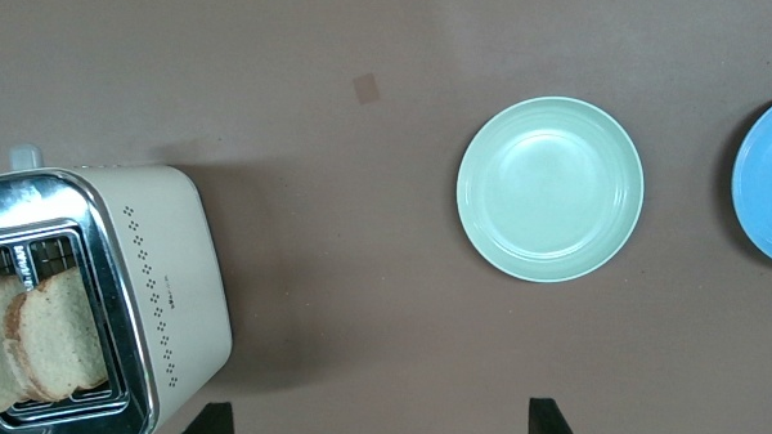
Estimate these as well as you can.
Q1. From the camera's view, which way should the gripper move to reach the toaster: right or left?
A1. left

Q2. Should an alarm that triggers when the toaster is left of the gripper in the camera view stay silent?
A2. no

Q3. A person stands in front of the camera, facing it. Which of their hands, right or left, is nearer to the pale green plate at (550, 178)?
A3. left

